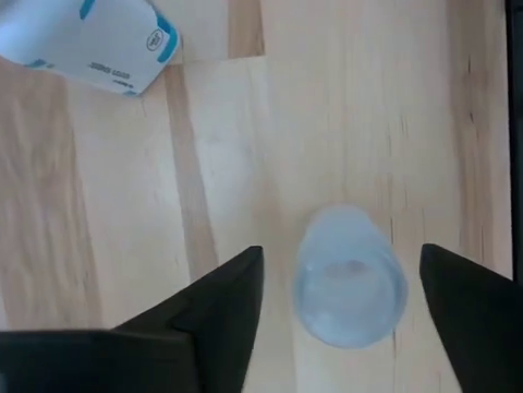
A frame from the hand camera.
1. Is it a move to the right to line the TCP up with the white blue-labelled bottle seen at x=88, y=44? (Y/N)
N
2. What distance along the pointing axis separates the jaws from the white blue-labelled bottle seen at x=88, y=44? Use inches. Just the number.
0.6
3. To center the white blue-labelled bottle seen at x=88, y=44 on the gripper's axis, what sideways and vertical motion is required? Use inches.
3.0 left / 2.5 up
